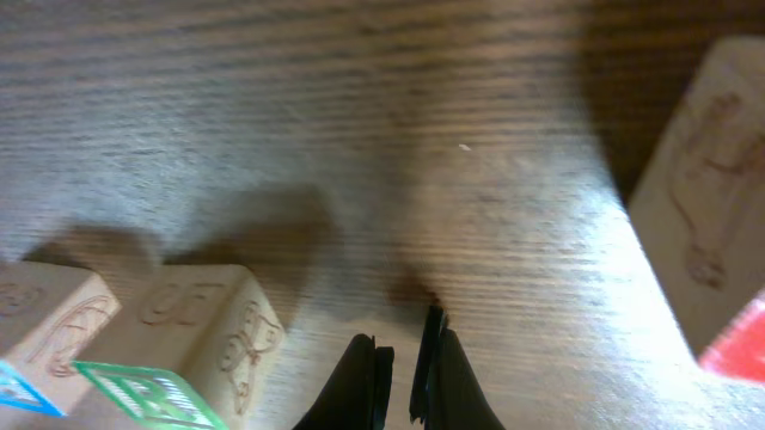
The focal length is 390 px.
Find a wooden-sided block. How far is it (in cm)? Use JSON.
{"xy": [179, 358], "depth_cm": 7.7}
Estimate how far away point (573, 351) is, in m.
0.093
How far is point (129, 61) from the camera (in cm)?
7.1
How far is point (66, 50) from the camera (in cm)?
7.3
